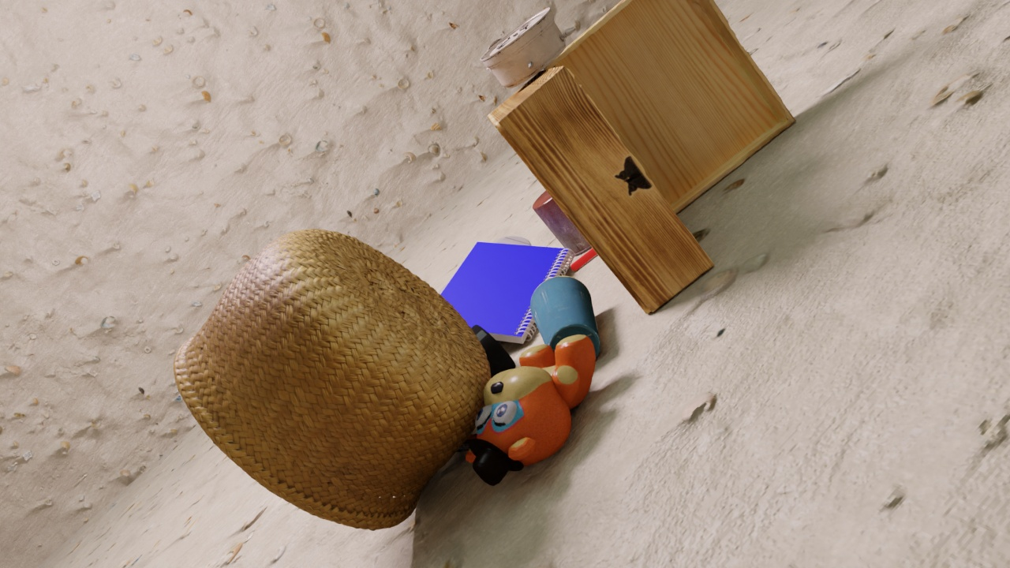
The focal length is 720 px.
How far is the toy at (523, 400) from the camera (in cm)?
72.3
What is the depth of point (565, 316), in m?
0.816
